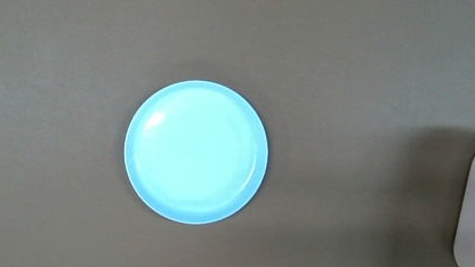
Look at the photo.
<question>the light blue plate how wide
A rough figure will do.</question>
<answer>roughly 186 millimeters</answer>
<question>How far into the scene is the light blue plate, counting from the camera? A rough figure will do.</question>
<answer>roughly 586 millimeters</answer>
